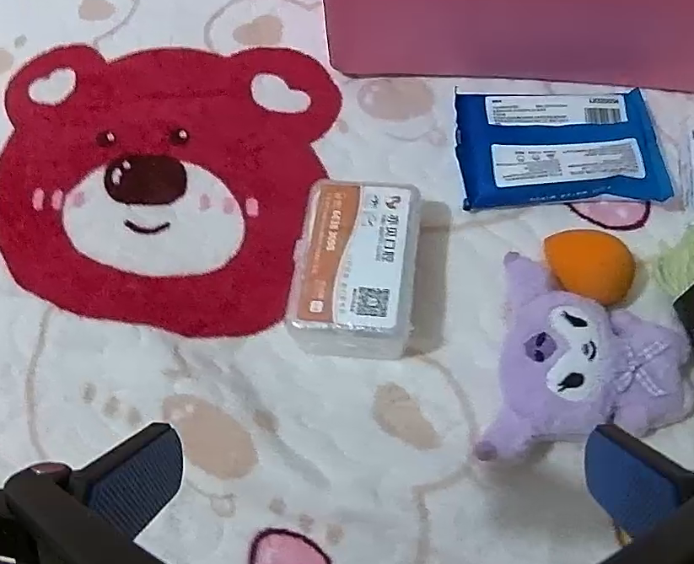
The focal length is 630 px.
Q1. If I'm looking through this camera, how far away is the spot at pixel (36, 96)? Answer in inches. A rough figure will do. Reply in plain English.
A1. 16 inches.

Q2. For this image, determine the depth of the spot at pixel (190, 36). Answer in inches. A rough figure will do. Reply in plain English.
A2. It's about 17 inches away.

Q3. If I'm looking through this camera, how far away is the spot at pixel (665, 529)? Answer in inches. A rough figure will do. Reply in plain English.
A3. Maybe 3 inches.

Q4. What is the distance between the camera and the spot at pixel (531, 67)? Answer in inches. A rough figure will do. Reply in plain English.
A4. 15 inches or so.

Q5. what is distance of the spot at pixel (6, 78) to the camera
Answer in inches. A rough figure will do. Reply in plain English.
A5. The spot at pixel (6, 78) sits about 16 inches away.

